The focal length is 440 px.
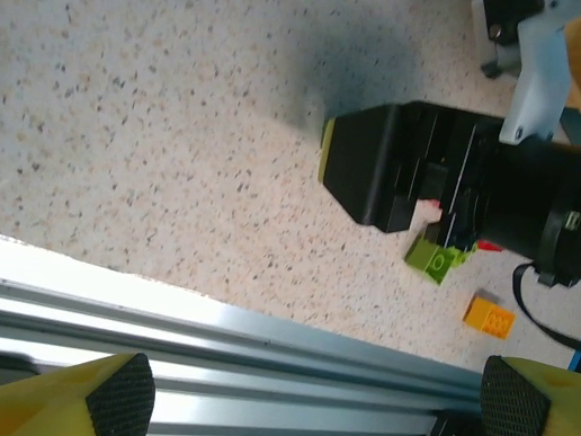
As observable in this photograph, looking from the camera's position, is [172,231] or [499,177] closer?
[499,177]

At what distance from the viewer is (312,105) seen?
0.274 meters

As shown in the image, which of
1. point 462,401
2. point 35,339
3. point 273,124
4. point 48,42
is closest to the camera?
point 48,42

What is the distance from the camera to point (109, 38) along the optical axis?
0.664 feet

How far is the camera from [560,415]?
64mm

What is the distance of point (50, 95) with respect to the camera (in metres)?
0.195

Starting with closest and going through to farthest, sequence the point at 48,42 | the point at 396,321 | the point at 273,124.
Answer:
the point at 48,42 → the point at 273,124 → the point at 396,321

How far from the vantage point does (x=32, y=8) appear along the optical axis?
0.602 ft

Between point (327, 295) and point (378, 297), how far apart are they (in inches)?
2.33

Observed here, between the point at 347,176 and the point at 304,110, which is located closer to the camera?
the point at 347,176

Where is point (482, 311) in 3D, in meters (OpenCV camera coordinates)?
(0.197, 0.096, 0.438)

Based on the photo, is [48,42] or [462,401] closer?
[48,42]

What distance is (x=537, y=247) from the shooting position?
18.5cm

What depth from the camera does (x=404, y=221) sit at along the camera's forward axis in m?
0.214

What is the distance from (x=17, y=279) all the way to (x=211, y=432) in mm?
164

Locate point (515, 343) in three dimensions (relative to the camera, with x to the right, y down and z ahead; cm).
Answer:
(28.7, 16.0, 54.4)

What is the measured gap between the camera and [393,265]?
36.2 centimetres

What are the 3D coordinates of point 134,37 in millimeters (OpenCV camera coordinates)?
(-73, -85, 208)

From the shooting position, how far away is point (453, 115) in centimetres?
18.9

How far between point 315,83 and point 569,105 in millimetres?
231

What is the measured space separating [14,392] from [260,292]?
0.722 ft

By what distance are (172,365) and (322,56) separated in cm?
21.0

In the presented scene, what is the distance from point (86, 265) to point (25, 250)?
2.8 centimetres
